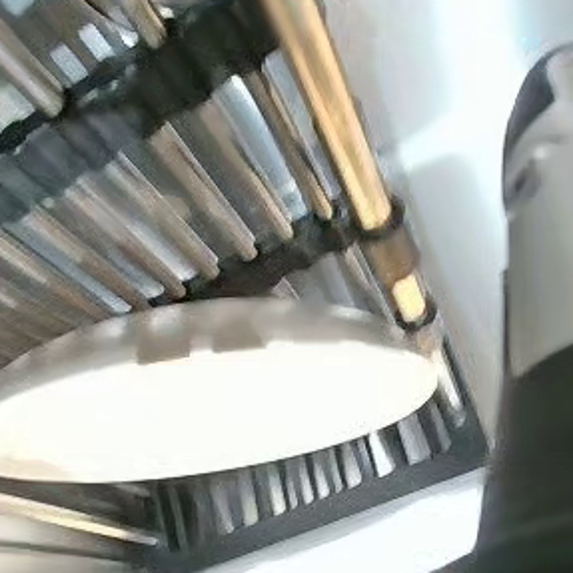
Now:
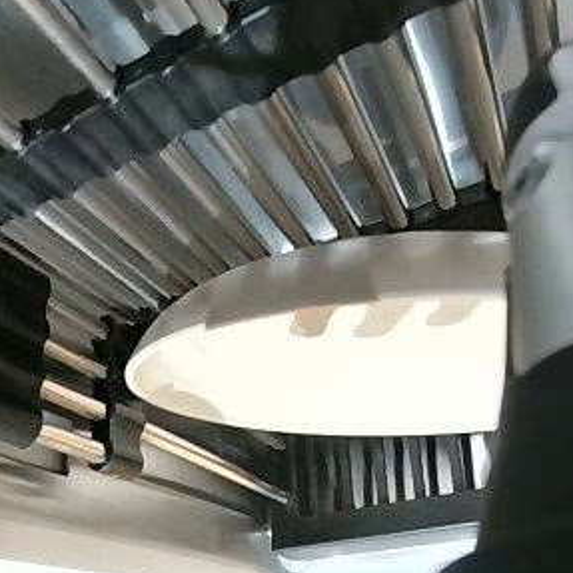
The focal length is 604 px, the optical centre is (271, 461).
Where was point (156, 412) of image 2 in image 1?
[5, 481]
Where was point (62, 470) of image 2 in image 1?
out of view
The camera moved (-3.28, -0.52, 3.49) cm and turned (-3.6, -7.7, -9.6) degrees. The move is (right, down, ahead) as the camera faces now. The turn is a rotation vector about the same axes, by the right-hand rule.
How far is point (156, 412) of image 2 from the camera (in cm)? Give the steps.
In image 1: (5, 481)
Lens distortion: small
Corrected for the turn = (5, 481) rotated by (3.6, 7.7, 9.6) degrees = (100, 407)
Parallax in x = 100 - 156 = -56 px
Pixels from centre = 100 - 271 = -171 px
Depth = (focal length * move right - pixels from centre * move ahead) / parallax = (604 * (-3.28) - (-171) * 3.49) / (-56) = (-1981.12 - (-596.79)) / (-56) = -1384.33 / (-56) = 24.7 cm
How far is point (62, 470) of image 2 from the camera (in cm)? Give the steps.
In image 1: out of view, so can't triangulate
Depth by eye: about 22.7 cm
